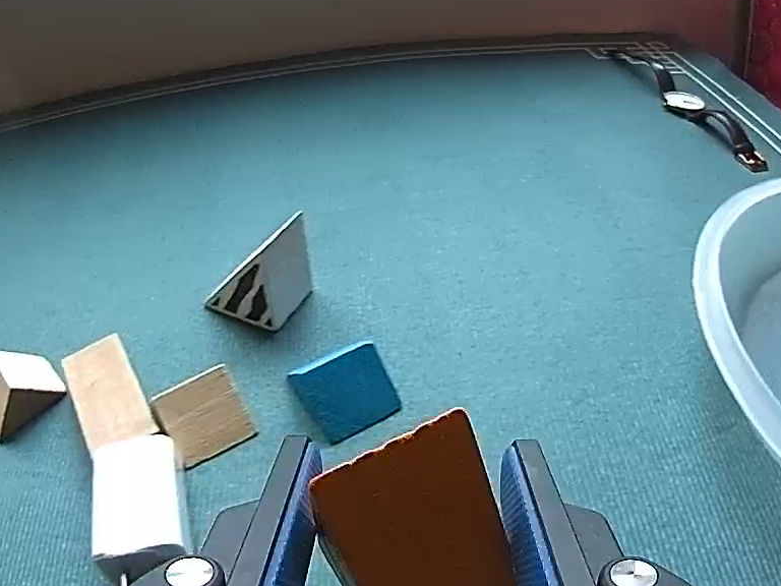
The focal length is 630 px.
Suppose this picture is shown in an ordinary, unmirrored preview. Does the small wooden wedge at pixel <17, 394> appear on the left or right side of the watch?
left
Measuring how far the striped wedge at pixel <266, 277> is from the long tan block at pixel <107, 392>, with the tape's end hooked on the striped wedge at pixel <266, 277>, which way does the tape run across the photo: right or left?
left
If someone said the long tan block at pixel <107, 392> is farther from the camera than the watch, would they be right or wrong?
wrong
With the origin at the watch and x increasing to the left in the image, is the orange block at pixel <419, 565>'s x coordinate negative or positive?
positive
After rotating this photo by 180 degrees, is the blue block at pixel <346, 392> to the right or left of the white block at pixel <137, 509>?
left
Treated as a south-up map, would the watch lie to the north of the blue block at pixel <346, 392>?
no
